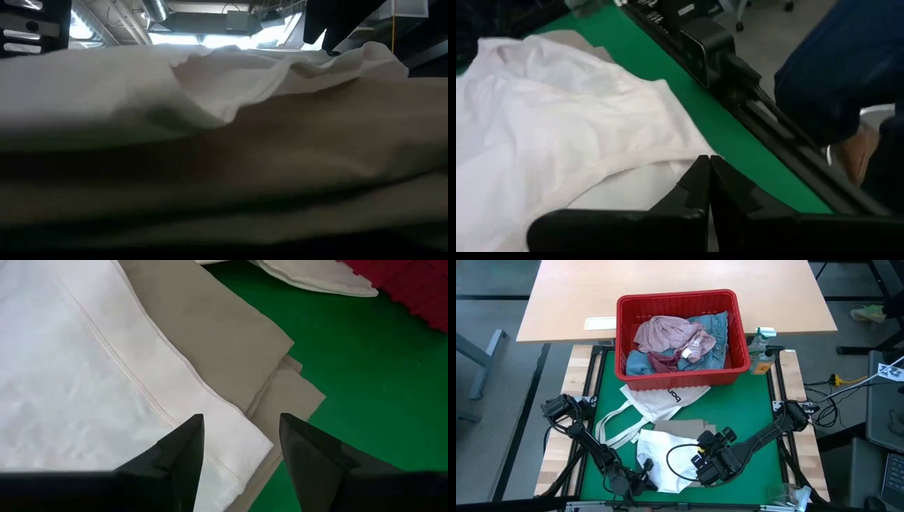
- the beige trousers seen at (209, 337) distance from viewpoint (m): 0.210
- real distance pixel (254, 437) to the beige trousers seen at (209, 337) (m): 0.098
- depth reading for pixel (194, 305) (m): 0.213
